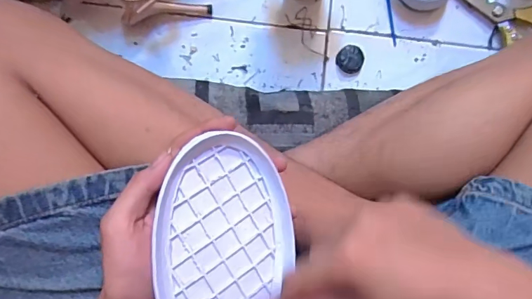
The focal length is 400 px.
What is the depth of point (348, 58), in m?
0.471
